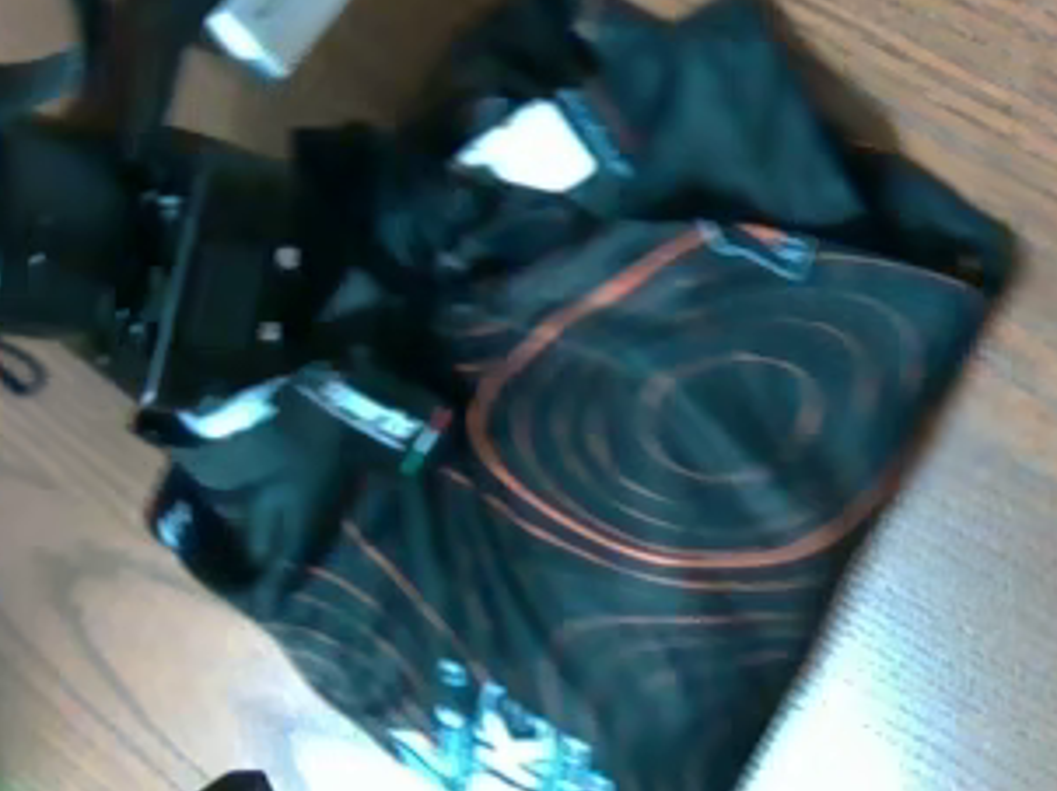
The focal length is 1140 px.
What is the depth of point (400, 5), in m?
0.37
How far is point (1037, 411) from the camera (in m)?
0.32
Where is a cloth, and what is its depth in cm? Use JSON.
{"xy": [680, 327], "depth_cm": 33.3}
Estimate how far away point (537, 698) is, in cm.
36.1
